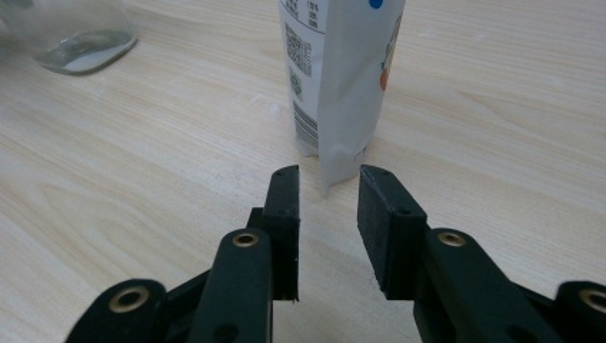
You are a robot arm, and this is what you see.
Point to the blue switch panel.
not in frame
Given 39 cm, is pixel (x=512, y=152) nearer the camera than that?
yes
